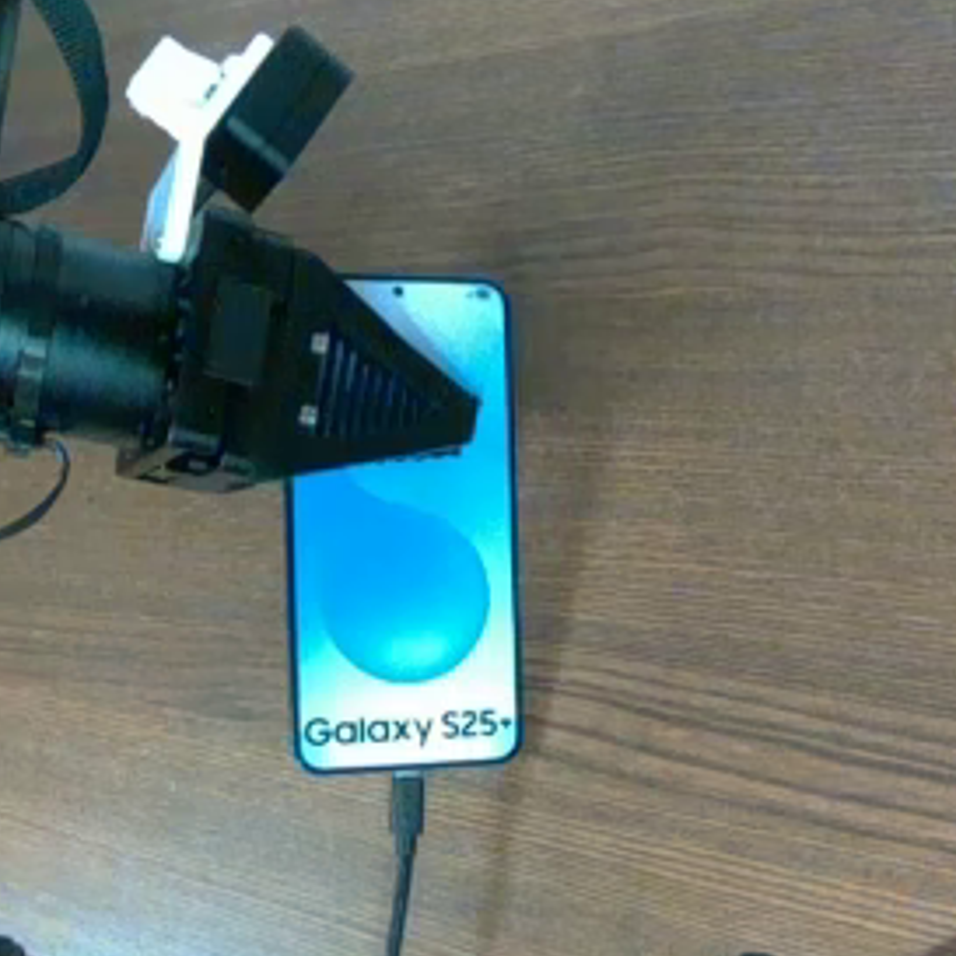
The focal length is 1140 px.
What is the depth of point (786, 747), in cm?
33.5
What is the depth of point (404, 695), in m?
0.350
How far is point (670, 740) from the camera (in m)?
0.353
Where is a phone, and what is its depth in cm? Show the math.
Position in the image: (404, 523)
Endpoints: (287, 526), (512, 521)
Size in pixels = √((512 - 287)² + (526 - 521)²) = 225 px
Actual size ≈ 6.9 cm
Distance = focal length × actual size / size in pixels = 1140 × 6.9 / 225 = 35.0 cm
